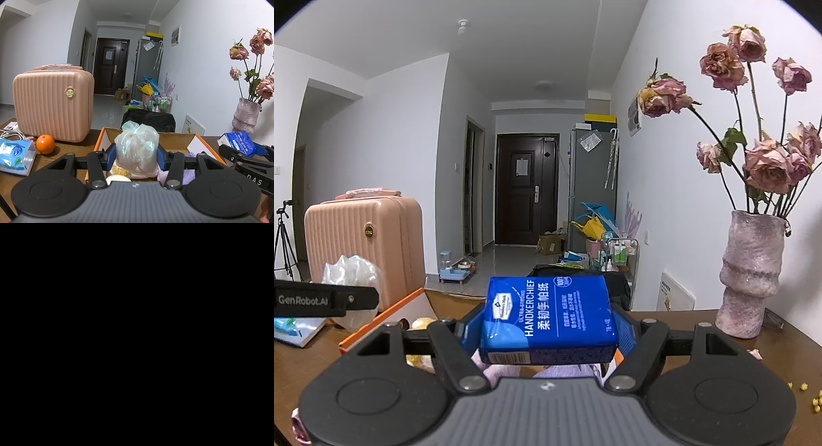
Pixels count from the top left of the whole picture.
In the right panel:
Tell me which of the blue tissue pack at [548, 317] and the pink vase at [754, 271] sits nearer to the lens.
a. the pink vase
b. the blue tissue pack
Answer:
b. the blue tissue pack
Tell me which of the spot at pixel [358, 309] and the spot at pixel [711, 264] sits nearer to the lens.
a. the spot at pixel [711, 264]
b. the spot at pixel [358, 309]
Answer:
b. the spot at pixel [358, 309]
Tell me which of the spot at pixel [586, 220] and the spot at pixel [652, 41] sits nearer to the lens.
a. the spot at pixel [652, 41]
b. the spot at pixel [586, 220]
Answer:
a. the spot at pixel [652, 41]
Tell me which of the spot at pixel [583, 360] and the spot at pixel [755, 274] sits nearer to the lens.
a. the spot at pixel [583, 360]
b. the spot at pixel [755, 274]
Answer:
a. the spot at pixel [583, 360]
camera to the spot at pixel [522, 84] distance pls
a. 227.0 inches
b. 130.6 inches
Answer:
b. 130.6 inches
How far is the blue tissue pack at [548, 317] from the spot at pixel [583, 360]?
a. 1.7 inches
b. 1.1 inches
Answer:
b. 1.1 inches
